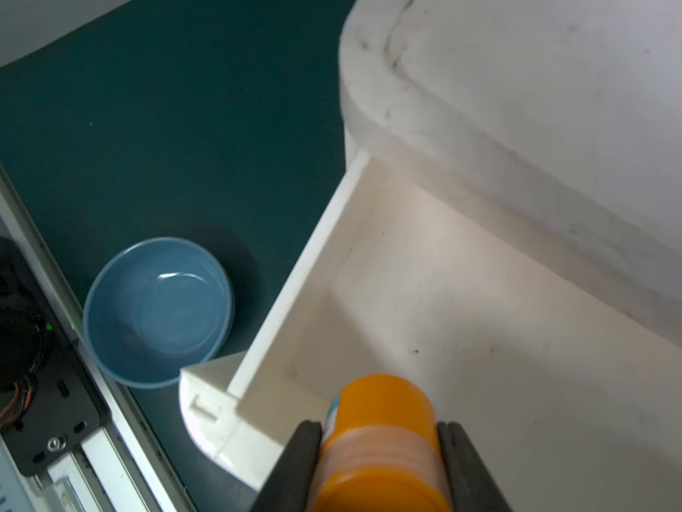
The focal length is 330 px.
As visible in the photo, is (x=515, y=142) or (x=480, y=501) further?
(x=515, y=142)

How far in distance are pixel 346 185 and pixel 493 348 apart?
11.7 cm

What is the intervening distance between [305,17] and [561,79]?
1.310 feet

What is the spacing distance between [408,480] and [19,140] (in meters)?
0.508

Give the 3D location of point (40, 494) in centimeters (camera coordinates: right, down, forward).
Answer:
(-25.6, 19.1, 30.4)

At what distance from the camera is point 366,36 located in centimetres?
9.9

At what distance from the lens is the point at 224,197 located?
36.8 centimetres

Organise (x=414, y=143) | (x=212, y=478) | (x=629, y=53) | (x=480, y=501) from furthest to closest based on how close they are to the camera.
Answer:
(x=212, y=478) > (x=629, y=53) > (x=414, y=143) > (x=480, y=501)

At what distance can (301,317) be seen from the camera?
0.138 m

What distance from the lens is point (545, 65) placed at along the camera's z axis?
0.370ft

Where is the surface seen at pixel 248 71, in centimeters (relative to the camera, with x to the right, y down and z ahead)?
(-10.8, -20.4, 40.3)

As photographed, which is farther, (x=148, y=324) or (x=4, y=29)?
(x=4, y=29)

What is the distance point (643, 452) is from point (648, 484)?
0.58 inches

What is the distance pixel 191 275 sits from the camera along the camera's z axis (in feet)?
1.116

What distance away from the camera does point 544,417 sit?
16.5 centimetres

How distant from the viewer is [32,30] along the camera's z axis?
433mm

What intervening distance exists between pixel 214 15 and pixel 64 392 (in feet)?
1.363

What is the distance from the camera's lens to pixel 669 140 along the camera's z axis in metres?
0.110

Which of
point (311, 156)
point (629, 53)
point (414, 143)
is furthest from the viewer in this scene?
point (311, 156)

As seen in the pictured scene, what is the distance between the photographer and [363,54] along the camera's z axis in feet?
0.322

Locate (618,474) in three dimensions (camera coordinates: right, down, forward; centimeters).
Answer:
(14.6, 10.7, 16.2)

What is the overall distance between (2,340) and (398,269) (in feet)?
1.032

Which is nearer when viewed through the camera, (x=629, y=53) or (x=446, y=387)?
(x=629, y=53)
